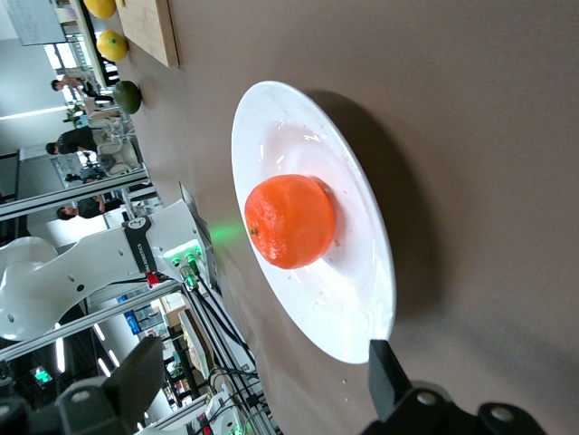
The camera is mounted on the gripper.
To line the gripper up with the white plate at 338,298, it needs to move 5 cm right.
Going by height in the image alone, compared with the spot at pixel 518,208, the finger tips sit lower.
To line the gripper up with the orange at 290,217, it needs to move 1 cm right.
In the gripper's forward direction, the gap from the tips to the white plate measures 12 cm.
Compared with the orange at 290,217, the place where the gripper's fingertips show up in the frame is lower.
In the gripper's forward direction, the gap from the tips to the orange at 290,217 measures 8 cm.
